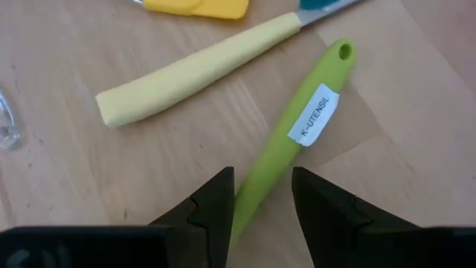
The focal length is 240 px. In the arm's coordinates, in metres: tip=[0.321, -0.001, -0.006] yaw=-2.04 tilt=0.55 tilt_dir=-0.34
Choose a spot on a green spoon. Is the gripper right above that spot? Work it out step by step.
Green spoon: pixel (286, 149)
Spot straight below the gripper: (262, 177)
Gap right in the image ≈ 0.010 m
Gap up in the image ≈ 0.012 m
Image right, in the arm's axes = (cos(yaw), sin(yaw)) = (cos(-2.04), sin(-2.04)) = (-0.452, -0.892)
Image up, in the arm's axes = (-sin(yaw), cos(yaw)) = (0.892, -0.452)
Move = gap right * image right + gap up * image up = 0.010 * (-0.452, -0.892) + 0.012 * (0.892, -0.452) = (0.006, -0.014) m
Goal = tip + move = (0.321, -0.001) + (0.006, -0.014) = (0.327, -0.015) m
Length of the move = sqrt(0.006^2 + (-0.014)^2) = 0.015 m
Lined up (within 0.02 m)? 0.015 < 0.02, so yes
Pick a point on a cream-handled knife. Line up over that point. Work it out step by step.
Cream-handled knife: pixel (195, 72)
Spot straight below the gripper: (262, 177)
Gap right in the image ≈ -0.031 m
Gap up in the image ≈ 0.048 m
Image right, in the arm's axes = (cos(yaw), sin(yaw)) = (cos(-2.04), sin(-2.04)) = (-0.452, -0.892)
Image up, in the arm's axes = (-sin(yaw), cos(yaw)) = (0.892, -0.452)
Move = gap right * image right + gap up * image up = -0.031 * (-0.452, -0.892) + 0.048 * (0.892, -0.452) = (0.057, 0.006) m
Goal = tip + move = (0.321, -0.001) + (0.057, 0.006) = (0.378, 0.005) m
Length of the move = sqrt(0.057^2 + 0.006^2) = 0.057 m
Lined up before the move (within 0.02 m)? 0.057 >= 0.02, so no
